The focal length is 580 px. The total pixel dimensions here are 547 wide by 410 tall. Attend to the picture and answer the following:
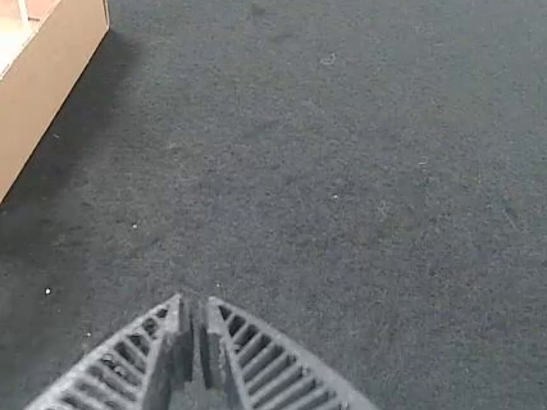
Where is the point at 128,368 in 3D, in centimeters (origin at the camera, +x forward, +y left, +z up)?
(10.6, 2.7, -3.1)

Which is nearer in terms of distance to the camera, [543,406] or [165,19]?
[543,406]

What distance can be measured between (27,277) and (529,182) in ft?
0.758

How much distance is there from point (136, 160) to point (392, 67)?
15.8cm

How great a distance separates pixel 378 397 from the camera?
20.9 cm

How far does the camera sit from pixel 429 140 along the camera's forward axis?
30.0 centimetres

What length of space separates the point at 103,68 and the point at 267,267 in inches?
6.26

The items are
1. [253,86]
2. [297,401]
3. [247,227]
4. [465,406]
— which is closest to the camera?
[297,401]

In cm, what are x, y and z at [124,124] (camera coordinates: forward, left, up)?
(29.3, 7.5, 4.1)

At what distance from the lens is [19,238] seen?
24.1 cm

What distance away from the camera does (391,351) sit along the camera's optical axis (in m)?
0.221

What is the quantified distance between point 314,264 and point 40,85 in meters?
0.157

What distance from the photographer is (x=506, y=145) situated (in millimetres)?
301

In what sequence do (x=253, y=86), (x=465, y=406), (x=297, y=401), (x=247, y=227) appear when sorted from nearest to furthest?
(x=297, y=401)
(x=465, y=406)
(x=247, y=227)
(x=253, y=86)

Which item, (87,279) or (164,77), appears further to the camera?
(164,77)

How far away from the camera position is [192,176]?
27.3cm

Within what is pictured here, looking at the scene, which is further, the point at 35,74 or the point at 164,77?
the point at 164,77

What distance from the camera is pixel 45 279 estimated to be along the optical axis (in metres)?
0.229

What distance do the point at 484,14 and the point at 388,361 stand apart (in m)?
0.257

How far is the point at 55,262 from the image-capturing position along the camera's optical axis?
0.771ft

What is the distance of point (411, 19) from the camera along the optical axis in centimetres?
37.2

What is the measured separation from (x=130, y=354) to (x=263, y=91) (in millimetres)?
225

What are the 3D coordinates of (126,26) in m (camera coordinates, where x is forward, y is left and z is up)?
(0.350, 0.089, 0.107)
